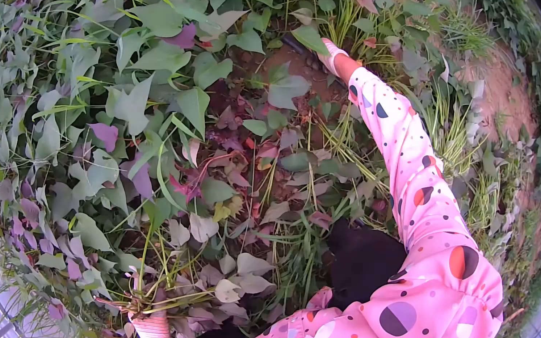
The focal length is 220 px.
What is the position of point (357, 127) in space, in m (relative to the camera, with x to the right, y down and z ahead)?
(0.236, -0.112, 0.564)

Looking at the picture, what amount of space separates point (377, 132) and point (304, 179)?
274mm

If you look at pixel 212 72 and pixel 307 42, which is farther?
pixel 307 42

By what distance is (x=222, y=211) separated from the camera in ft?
1.456

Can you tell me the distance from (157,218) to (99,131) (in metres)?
0.214

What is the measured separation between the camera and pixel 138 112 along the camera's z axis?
30.7 centimetres

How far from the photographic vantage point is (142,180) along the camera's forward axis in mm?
349

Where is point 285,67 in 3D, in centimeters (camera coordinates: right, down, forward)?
(2.7, -16.5, 33.7)

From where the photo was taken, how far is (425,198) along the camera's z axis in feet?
0.694

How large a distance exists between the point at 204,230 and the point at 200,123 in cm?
25.7

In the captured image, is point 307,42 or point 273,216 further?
point 273,216

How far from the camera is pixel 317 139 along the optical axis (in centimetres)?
58.9

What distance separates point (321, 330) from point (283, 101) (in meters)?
0.328

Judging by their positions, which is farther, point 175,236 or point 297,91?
point 175,236

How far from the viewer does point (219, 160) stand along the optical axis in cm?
43.6

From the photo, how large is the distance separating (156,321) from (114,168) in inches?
11.10

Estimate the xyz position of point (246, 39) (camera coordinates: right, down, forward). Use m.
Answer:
(-0.038, -0.241, 0.361)

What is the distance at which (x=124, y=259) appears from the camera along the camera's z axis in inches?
16.05

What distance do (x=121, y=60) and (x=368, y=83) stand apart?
464 millimetres

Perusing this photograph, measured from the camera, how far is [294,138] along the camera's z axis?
1.300ft

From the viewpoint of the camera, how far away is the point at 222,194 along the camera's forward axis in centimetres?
42.7
